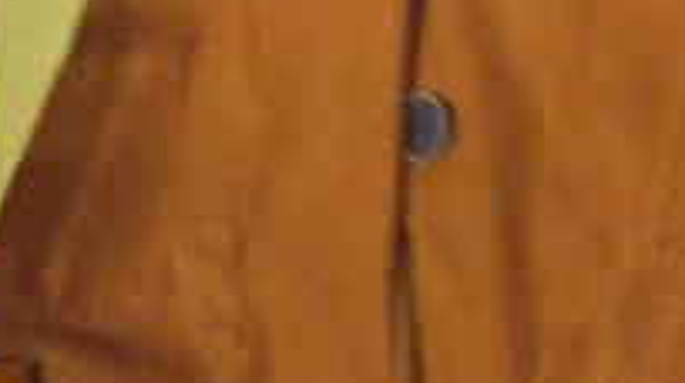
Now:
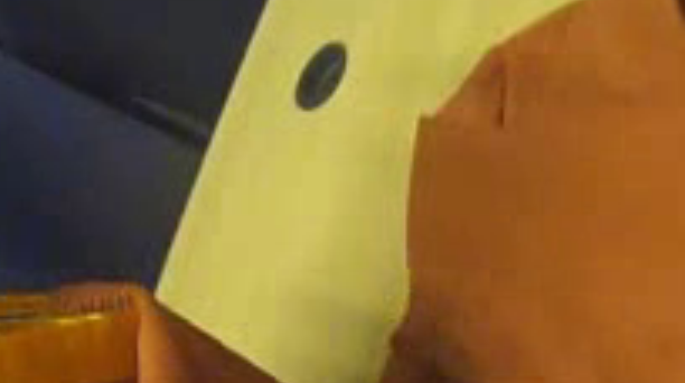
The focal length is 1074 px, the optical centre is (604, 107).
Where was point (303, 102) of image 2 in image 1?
out of view
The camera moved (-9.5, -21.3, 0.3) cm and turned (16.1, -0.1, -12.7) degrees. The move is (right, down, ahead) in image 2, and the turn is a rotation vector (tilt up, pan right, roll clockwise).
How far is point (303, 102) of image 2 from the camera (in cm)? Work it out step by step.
In image 1: out of view, so can't triangulate
Depth by eye: about 73.8 cm
